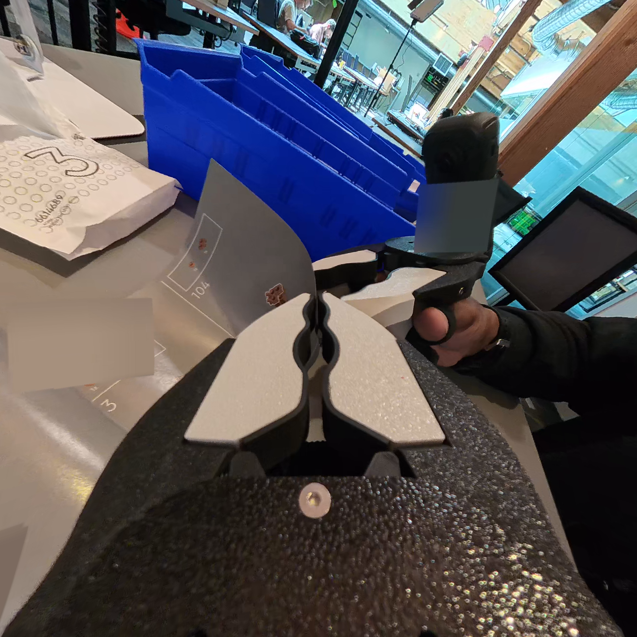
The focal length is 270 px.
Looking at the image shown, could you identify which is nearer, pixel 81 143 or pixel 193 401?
pixel 193 401

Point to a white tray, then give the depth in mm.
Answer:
[96,110], 292 mm

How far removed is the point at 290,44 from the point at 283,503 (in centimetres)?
433.7

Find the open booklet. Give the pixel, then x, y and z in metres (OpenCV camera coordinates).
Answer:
[179,310], at (-0.100, -0.006, 0.191)

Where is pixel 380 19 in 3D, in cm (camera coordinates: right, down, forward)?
(105.5, -512.0, 458.1)

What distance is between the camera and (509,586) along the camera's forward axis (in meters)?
0.040

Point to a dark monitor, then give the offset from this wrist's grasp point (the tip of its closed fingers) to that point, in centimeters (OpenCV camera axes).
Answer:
(568,248), offset (70.6, -18.7, 61.0)

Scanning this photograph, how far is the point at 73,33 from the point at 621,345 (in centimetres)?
265.1

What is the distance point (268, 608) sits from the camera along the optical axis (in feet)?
0.124

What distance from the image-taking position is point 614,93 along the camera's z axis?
3543 millimetres

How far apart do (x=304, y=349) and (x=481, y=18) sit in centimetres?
695.1

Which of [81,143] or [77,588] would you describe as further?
[81,143]

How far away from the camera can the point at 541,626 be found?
36mm

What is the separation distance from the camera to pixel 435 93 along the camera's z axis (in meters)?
4.968

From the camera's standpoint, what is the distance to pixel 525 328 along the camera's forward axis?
290 mm

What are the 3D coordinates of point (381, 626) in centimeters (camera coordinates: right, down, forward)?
(0.9, 4.2, 3.6)

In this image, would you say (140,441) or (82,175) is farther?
(82,175)

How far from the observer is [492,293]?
10.151 feet

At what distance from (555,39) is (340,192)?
21.589ft

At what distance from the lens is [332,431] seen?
72 mm

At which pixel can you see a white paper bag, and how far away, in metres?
(69, 193), 0.179 metres

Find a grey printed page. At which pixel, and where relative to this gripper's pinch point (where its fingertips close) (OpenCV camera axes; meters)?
(241, 241), offset (-0.047, -0.037, 0.023)
